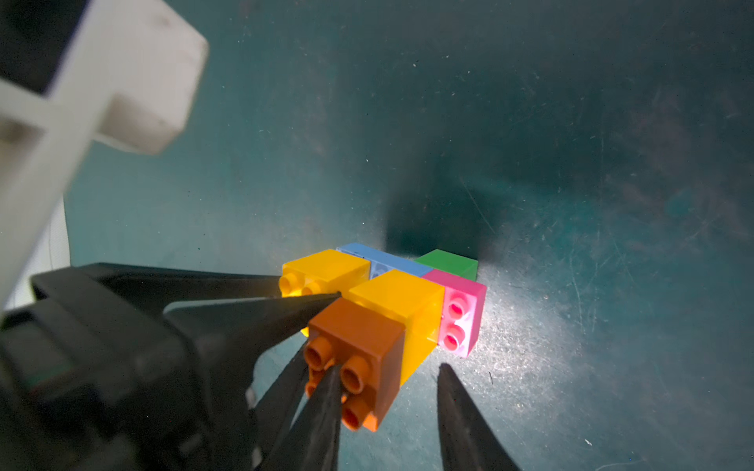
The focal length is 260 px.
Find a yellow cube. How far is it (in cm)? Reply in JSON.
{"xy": [407, 298], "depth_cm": 11.5}
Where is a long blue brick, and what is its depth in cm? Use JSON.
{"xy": [386, 262], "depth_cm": 15.7}
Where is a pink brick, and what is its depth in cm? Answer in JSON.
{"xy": [464, 291], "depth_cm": 12.8}
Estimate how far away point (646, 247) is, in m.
0.15
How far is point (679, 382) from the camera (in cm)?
15.3
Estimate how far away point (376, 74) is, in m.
0.20
